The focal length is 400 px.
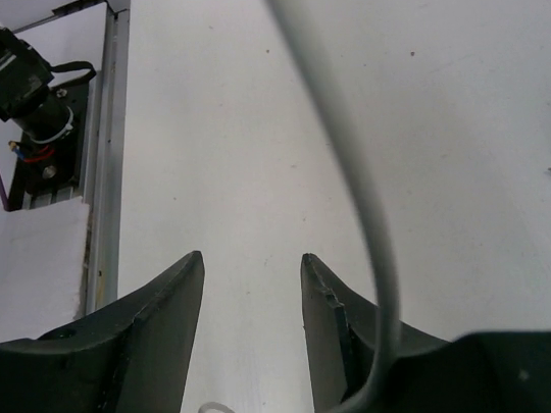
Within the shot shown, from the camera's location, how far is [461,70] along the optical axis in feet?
1.477

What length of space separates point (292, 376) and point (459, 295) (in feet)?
0.503

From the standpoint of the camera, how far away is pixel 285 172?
43.2 centimetres

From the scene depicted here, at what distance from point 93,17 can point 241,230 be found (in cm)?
53.2

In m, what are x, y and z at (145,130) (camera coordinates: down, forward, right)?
(-0.099, 0.516, -0.168)

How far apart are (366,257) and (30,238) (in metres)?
0.387

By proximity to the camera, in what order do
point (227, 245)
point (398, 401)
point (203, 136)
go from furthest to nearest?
point (203, 136)
point (227, 245)
point (398, 401)

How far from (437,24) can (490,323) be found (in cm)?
36.7

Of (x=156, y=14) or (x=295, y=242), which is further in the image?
(x=156, y=14)

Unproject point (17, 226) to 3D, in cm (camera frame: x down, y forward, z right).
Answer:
(2.5, 47.7, -31.5)

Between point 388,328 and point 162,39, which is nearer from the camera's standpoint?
point 388,328

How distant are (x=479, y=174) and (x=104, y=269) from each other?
39.3 cm

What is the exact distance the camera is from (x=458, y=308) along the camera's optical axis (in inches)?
12.70

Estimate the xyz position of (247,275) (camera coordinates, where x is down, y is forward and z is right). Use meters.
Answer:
(0.066, 0.379, -0.027)

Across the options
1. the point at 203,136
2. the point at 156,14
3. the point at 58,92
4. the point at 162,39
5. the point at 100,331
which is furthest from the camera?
the point at 156,14

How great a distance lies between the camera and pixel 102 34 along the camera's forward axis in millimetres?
657

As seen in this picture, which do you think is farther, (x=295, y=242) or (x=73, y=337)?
(x=295, y=242)

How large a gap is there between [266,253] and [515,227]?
0.729ft

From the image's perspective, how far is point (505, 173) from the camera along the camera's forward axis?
37.5cm

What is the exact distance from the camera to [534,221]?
34.6 centimetres

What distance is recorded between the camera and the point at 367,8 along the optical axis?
0.543 meters

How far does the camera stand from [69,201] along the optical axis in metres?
0.480

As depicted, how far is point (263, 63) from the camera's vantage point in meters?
0.532
